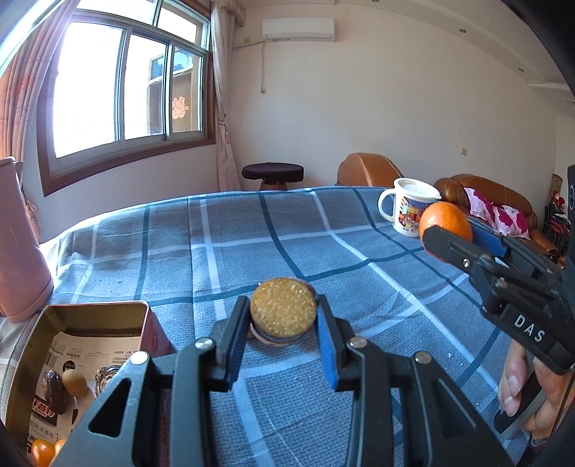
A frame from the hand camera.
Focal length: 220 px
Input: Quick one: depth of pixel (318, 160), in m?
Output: 2.295 meters
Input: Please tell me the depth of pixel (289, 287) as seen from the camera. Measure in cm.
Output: 11.1 centimeters
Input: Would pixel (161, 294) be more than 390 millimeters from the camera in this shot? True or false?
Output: False
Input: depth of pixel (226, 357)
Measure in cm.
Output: 7.2 centimeters
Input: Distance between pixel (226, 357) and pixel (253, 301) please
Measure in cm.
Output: 3.8 centimeters
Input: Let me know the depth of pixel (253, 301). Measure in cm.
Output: 10.7 centimeters
